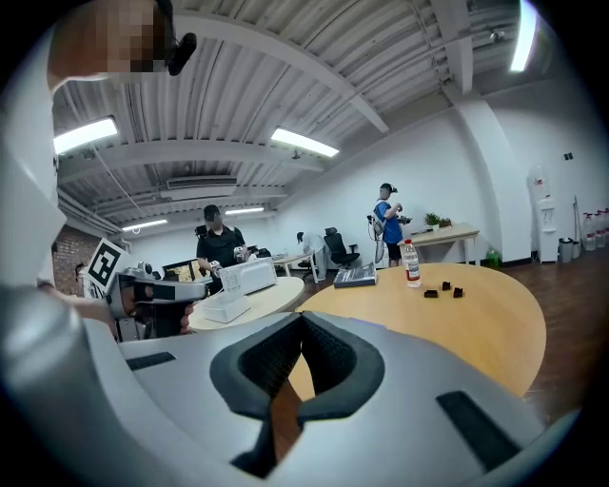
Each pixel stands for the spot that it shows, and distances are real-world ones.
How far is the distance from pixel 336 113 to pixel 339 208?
203.9 cm

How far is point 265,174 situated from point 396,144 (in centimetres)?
305.3

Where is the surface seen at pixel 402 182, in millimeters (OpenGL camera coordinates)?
(1817, 1072, -2221)

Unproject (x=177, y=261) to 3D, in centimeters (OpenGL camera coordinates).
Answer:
(-411.8, -67.6, -382.3)

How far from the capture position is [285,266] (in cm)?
295.8

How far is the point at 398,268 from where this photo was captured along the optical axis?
87.2cm

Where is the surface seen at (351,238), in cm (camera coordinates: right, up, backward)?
(116.1, 5.5, -331.4)

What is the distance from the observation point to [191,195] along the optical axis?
2.612 metres

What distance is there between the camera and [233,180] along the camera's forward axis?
2.814m

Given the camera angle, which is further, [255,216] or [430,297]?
[255,216]

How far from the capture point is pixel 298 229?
15.442 feet

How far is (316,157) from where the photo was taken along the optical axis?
10.610ft

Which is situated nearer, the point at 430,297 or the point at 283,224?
the point at 430,297

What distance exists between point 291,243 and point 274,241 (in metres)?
1.061

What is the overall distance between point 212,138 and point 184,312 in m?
2.658

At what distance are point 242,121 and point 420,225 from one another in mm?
3392

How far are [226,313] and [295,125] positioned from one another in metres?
2.726

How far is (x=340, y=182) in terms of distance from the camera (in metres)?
3.210

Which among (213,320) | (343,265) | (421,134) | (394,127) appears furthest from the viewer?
(343,265)

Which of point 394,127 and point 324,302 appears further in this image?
point 394,127

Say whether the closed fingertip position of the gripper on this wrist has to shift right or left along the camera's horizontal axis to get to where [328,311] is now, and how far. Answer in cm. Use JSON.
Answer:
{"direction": "right", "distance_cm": 12.5}

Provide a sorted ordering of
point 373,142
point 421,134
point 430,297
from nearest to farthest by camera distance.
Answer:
point 430,297 < point 421,134 < point 373,142

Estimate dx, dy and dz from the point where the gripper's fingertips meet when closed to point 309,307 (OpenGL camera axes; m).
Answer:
(0.042, -0.291, -0.588)

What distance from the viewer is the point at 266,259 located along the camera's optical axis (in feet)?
4.090

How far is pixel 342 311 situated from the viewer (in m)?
0.580

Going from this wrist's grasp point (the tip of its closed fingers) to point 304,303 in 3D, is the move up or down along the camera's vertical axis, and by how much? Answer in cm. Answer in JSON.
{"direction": "down", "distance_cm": 29.9}

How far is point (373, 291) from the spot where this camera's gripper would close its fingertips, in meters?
0.714
